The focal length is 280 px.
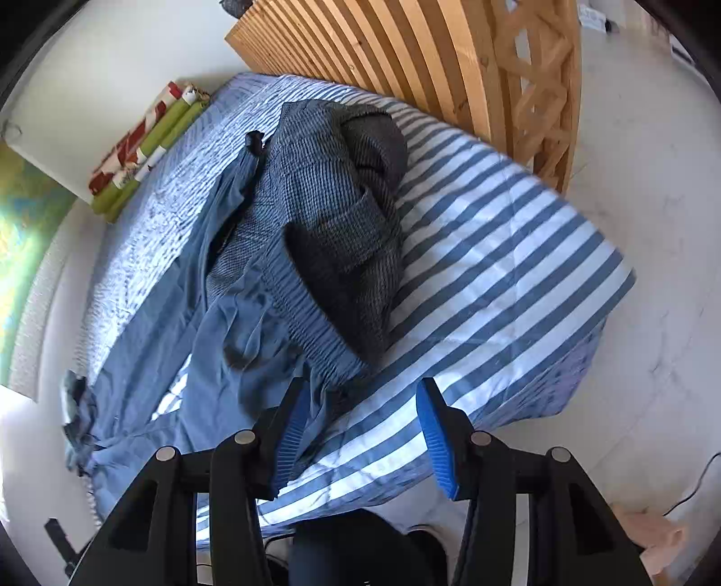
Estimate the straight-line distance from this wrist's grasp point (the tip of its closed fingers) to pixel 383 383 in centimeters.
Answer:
6.4

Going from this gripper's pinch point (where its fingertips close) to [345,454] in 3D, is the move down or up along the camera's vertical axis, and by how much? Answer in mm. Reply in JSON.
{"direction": "down", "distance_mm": 66}

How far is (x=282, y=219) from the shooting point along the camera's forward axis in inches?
8.46

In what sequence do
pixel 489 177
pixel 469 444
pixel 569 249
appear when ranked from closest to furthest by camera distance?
pixel 469 444
pixel 569 249
pixel 489 177

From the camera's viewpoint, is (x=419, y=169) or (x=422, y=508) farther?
(x=422, y=508)

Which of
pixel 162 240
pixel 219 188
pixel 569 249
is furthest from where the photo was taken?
pixel 162 240

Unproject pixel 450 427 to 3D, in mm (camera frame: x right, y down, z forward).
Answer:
(29, 37, 81)

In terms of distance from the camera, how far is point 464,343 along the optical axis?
6.75 inches

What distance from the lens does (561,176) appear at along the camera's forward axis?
0.39 m

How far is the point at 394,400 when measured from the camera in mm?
180

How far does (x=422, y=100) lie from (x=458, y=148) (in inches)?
5.25

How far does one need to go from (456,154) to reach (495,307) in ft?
0.53

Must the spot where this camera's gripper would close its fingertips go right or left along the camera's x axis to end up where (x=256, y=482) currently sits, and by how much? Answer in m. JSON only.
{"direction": "left", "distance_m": 0.029}

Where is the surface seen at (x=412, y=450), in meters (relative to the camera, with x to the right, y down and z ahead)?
(0.033, 0.089, 0.162)

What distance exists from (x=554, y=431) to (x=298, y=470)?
0.54 meters

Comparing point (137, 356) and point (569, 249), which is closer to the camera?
point (569, 249)

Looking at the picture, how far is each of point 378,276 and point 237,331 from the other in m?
0.10

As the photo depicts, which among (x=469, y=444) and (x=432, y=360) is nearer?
(x=469, y=444)

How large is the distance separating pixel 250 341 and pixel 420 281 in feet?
0.42

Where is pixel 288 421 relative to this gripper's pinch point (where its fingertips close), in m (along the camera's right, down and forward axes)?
(-0.026, 0.000, -0.044)

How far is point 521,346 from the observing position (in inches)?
6.00

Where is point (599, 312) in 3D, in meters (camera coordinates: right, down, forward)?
(0.160, 0.000, 0.136)

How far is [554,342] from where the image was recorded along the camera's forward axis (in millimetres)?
143

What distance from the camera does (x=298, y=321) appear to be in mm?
163

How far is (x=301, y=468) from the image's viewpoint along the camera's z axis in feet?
0.61

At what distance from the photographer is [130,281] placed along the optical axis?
496mm

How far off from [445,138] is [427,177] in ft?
0.20
